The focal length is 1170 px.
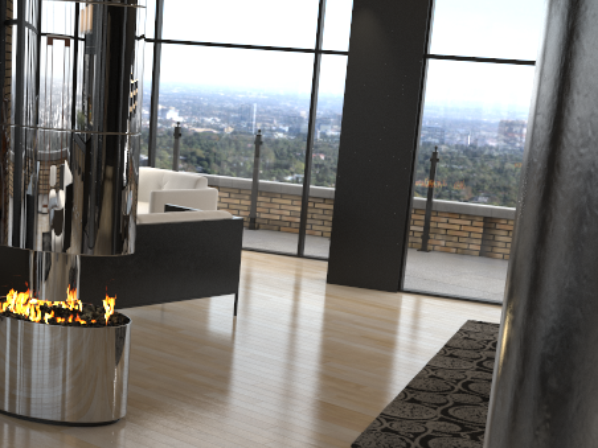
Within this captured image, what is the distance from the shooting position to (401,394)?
696 centimetres

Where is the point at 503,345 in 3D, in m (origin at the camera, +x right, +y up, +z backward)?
(0.19, -0.12, -1.12)

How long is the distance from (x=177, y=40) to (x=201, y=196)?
226cm

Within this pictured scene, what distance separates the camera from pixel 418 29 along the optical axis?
10.2 metres

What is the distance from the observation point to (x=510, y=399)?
1092 mm

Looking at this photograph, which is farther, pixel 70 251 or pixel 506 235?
pixel 506 235

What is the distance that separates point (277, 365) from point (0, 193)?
2403 millimetres

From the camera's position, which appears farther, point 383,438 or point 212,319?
point 212,319

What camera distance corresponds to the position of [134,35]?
5.67 metres

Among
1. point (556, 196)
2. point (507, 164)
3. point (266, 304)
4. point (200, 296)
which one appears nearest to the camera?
point (556, 196)

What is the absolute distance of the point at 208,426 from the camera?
6.05m

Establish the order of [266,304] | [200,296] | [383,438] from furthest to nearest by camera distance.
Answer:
[266,304]
[200,296]
[383,438]

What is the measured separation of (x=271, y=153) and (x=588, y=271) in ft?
36.4

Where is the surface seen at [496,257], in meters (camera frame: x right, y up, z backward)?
(1.70, -0.30, -10.26)

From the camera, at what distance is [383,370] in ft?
24.9

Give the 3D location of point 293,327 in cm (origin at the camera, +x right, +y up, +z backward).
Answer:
(-4, -77, -868)

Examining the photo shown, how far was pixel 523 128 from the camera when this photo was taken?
10.1 metres

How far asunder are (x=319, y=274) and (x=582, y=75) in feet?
33.2

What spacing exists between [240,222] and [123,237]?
3.03m

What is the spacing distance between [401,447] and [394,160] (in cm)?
473

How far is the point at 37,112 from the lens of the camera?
564 cm

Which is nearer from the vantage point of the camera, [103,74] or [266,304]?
[103,74]

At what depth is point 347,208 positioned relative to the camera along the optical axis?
34.5 ft
